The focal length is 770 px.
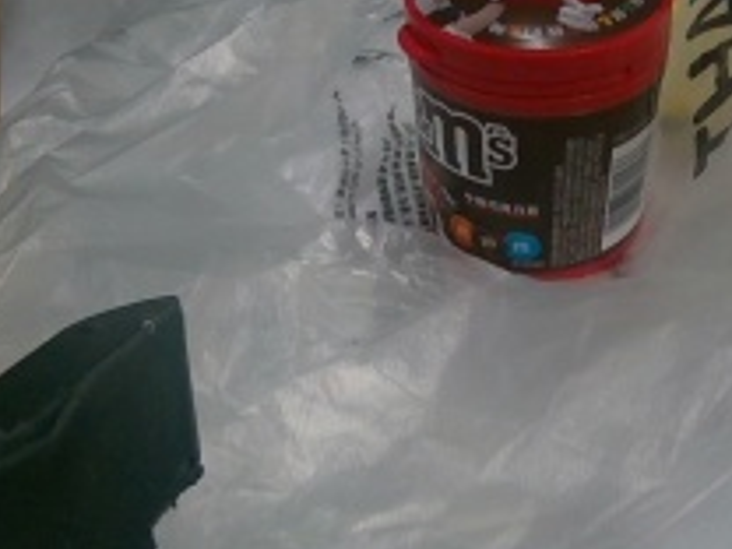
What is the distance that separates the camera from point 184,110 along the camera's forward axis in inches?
8.28

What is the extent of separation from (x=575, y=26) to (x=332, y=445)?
10.1 cm

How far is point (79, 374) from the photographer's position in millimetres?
68

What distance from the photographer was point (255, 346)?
173mm

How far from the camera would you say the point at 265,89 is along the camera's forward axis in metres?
0.228

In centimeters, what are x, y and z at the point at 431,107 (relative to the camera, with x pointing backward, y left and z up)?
(-18.3, -1.6, 4.0)

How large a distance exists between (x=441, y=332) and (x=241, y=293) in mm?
45

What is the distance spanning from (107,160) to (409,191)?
0.089m

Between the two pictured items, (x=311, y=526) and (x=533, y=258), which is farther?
(x=533, y=258)

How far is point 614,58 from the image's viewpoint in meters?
0.158

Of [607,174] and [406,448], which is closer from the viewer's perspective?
[406,448]

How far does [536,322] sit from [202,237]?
7.9 centimetres

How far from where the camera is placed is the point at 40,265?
17.0 centimetres

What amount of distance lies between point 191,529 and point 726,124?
16.1 centimetres

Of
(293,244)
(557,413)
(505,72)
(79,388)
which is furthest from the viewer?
(293,244)

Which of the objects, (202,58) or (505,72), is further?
(202,58)

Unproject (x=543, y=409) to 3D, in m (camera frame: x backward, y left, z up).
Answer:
(-0.143, -0.034, -0.026)

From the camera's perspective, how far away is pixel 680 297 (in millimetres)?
148

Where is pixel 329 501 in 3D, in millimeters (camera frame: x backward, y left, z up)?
(-146, 6, -43)

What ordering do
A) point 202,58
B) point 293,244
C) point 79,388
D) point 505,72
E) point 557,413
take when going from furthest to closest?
point 202,58, point 293,244, point 505,72, point 557,413, point 79,388

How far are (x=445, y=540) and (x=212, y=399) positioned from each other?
58 millimetres

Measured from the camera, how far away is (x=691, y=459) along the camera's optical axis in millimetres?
128

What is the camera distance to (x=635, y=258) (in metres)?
0.201
